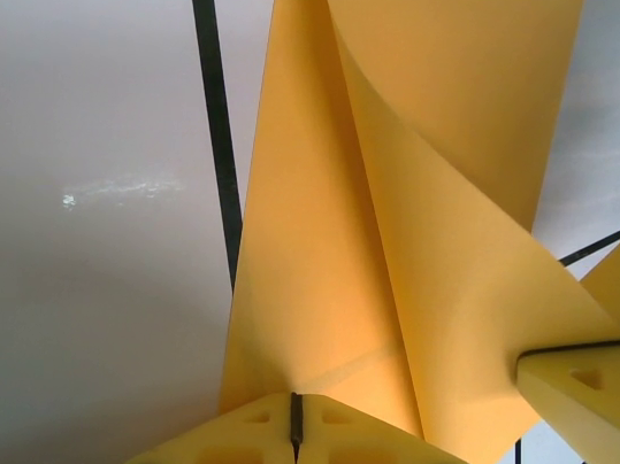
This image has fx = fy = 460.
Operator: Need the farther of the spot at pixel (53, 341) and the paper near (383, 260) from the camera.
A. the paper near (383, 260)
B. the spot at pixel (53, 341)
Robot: A
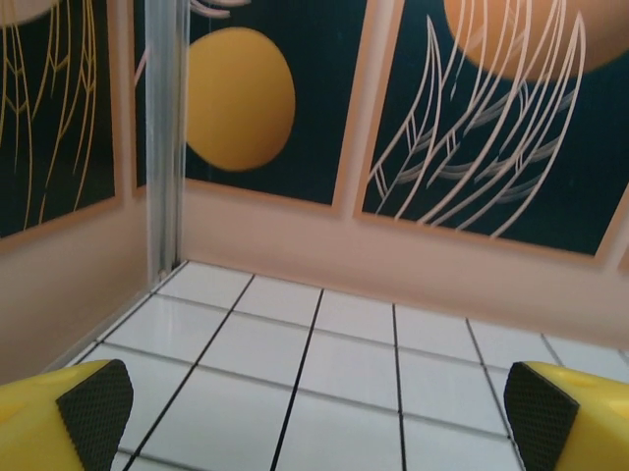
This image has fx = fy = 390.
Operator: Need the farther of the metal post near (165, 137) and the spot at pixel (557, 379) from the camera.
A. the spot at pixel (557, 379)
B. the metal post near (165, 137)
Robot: B
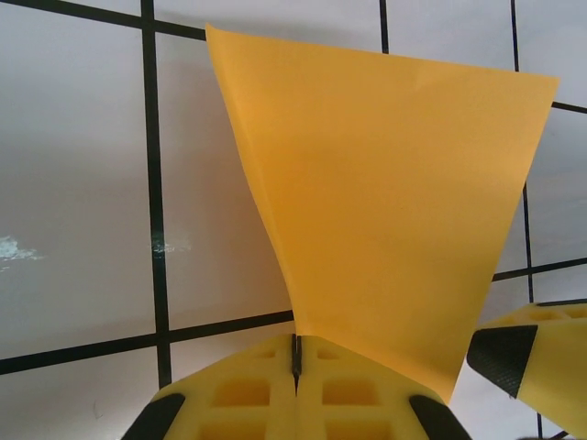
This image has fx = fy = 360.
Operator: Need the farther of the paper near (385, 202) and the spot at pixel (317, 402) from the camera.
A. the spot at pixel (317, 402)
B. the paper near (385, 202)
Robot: B
